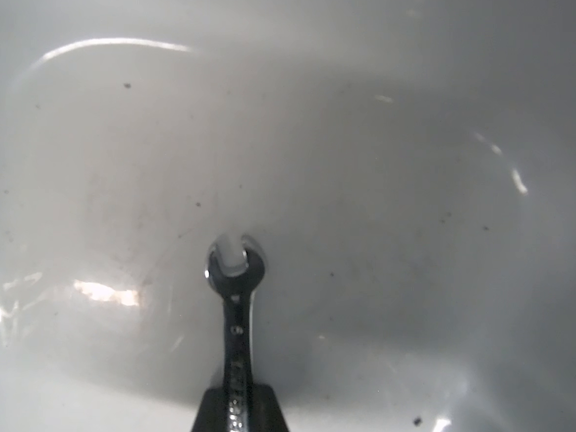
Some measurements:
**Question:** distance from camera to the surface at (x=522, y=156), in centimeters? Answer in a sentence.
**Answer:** The surface at (x=522, y=156) sits 8.5 cm from the camera.

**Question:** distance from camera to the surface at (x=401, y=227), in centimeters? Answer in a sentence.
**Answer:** The surface at (x=401, y=227) sits 8.8 cm from the camera.

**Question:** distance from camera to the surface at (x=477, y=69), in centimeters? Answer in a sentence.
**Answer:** The surface at (x=477, y=69) sits 7.6 cm from the camera.

